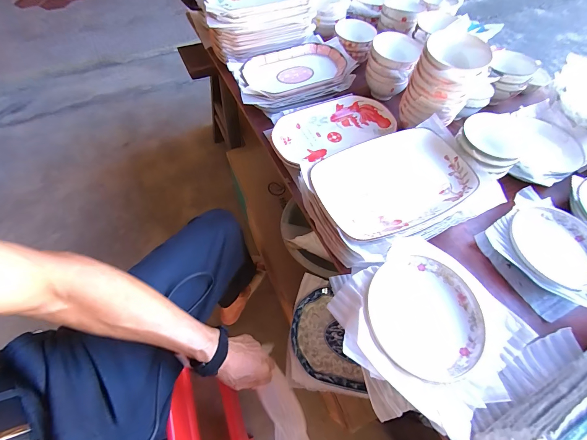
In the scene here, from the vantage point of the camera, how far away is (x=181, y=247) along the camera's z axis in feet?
1.789

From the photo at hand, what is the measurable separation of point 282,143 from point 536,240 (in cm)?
56.5

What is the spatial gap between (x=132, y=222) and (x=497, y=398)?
1270 millimetres

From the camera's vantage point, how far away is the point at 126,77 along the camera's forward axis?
5.355ft

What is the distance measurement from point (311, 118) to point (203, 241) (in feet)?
1.352

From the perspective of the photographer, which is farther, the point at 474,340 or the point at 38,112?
the point at 38,112

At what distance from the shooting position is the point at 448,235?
0.609m

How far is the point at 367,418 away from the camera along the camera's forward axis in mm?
603

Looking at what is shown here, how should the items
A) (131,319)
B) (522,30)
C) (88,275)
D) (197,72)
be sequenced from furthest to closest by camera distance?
(522,30)
(197,72)
(131,319)
(88,275)

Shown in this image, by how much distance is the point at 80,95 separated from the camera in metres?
1.553

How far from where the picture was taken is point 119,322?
0.354 m

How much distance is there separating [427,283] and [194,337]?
0.366 m

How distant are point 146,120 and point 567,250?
174.5 centimetres

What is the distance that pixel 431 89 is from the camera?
0.601 m

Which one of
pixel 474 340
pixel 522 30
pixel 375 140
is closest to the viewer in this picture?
pixel 474 340

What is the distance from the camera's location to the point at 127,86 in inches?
62.95

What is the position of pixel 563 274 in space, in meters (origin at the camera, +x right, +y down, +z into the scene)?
(0.495, 0.100, 0.532)

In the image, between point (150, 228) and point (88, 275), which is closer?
point (88, 275)

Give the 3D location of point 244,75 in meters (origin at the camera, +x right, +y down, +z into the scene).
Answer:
(-0.127, -0.372, 0.745)

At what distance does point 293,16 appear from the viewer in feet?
2.594

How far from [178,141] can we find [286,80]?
86.4 cm

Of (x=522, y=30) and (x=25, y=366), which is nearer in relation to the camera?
(x=25, y=366)

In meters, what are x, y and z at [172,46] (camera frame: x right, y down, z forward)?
(-0.739, -1.061, 1.767)
